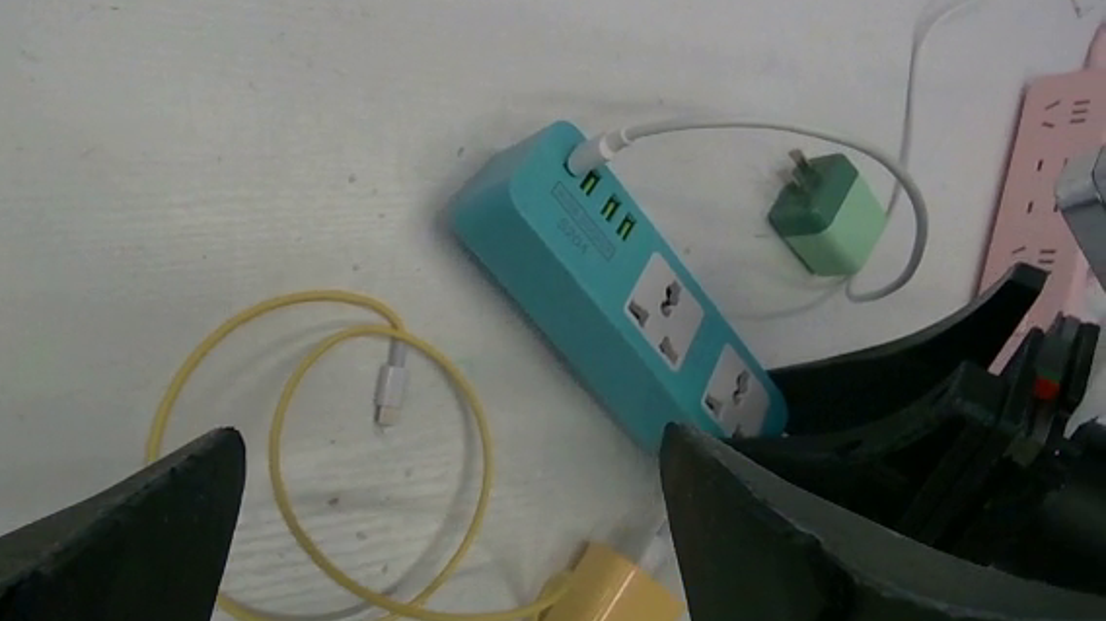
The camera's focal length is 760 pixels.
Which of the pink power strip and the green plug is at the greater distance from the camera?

the pink power strip

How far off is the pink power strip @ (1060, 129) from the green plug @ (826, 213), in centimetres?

~21.9 centimeters

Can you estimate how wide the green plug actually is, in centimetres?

~4.6 centimeters

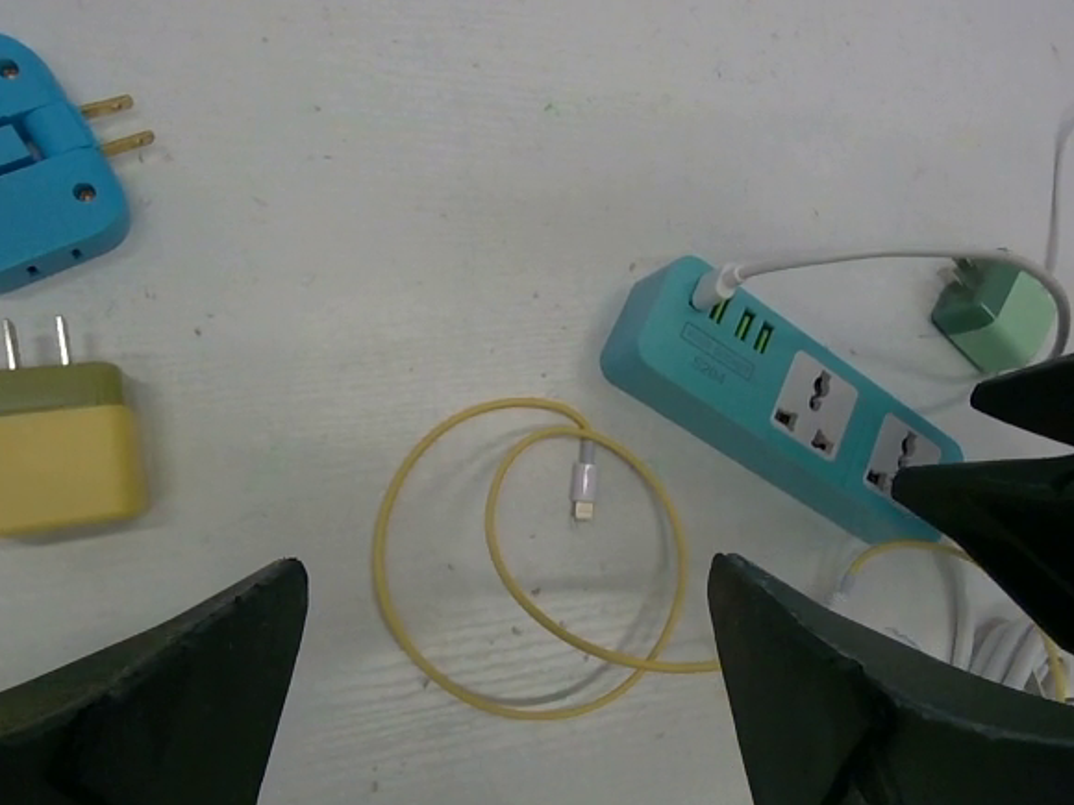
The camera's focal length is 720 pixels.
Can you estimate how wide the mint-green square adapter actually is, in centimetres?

~5.1 centimeters

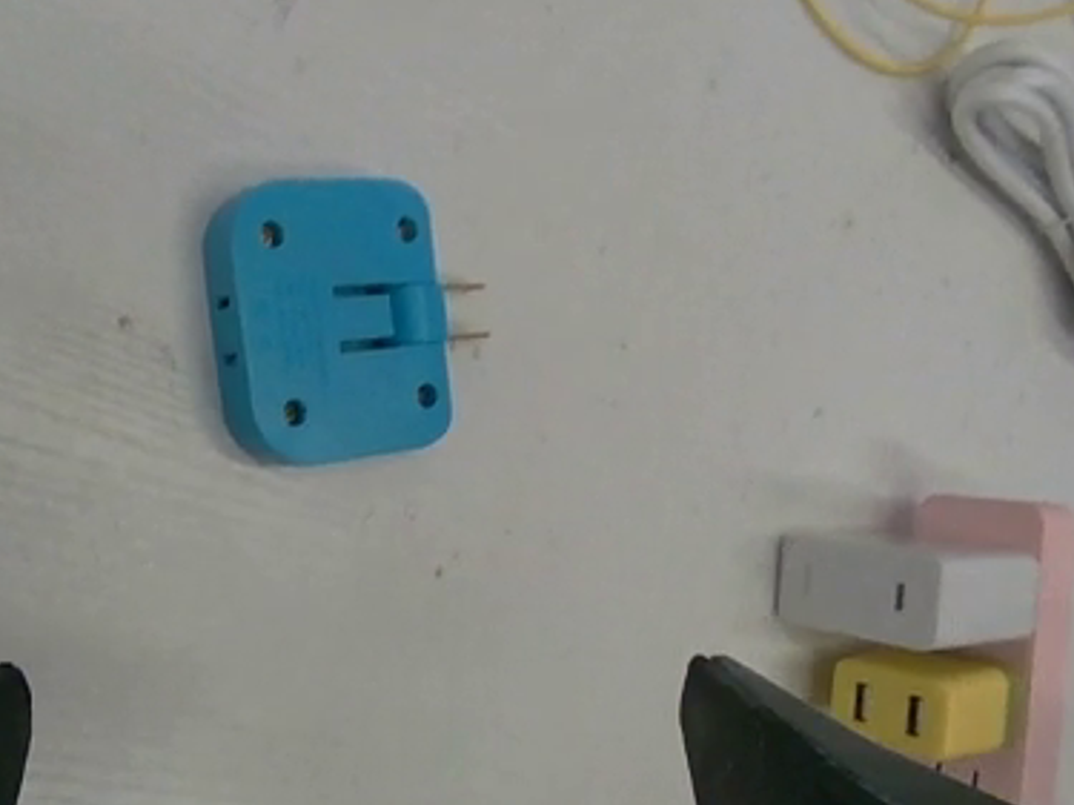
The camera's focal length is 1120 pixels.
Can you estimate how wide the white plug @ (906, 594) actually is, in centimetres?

~2.9 centimeters

